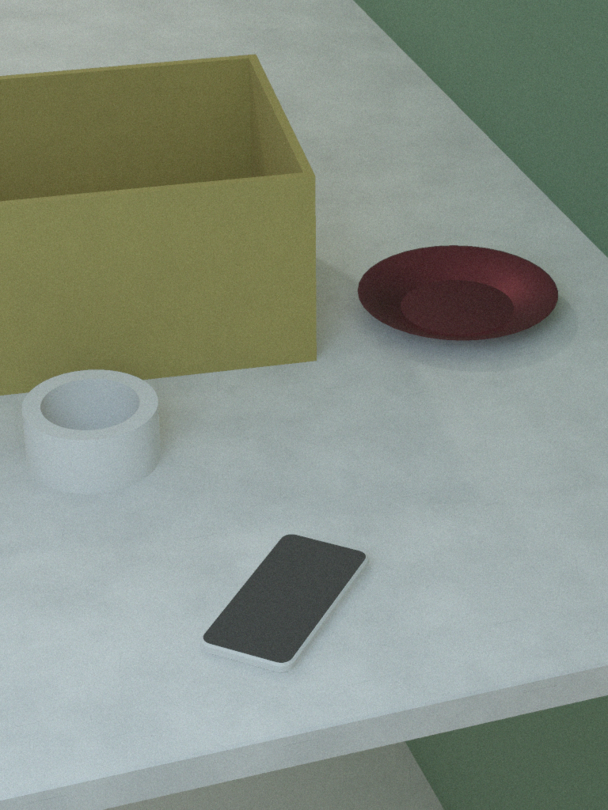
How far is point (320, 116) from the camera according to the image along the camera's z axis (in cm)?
222.9

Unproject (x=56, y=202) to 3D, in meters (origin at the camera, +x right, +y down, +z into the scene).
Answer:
(-0.192, -0.157, 1.678)

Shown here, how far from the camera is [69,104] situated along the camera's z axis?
1.909 m

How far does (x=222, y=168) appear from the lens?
1.971 meters

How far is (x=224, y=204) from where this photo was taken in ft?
5.604

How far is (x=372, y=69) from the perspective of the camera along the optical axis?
7.664ft

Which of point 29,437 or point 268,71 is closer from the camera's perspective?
point 29,437

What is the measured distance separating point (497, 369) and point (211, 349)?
23.7 centimetres

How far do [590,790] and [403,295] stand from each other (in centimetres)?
63.4

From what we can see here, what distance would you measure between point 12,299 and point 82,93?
27.4 cm

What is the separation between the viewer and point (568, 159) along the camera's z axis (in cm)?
200.1

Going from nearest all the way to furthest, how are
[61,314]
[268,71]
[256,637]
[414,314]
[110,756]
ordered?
1. [110,756]
2. [256,637]
3. [61,314]
4. [414,314]
5. [268,71]

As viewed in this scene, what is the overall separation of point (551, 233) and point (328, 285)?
0.229 meters

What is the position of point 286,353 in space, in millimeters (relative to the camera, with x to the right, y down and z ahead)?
(-14, -42, 1791)

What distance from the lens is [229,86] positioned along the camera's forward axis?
193.1cm

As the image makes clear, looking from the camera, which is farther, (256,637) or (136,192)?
(136,192)

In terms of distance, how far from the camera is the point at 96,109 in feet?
6.289
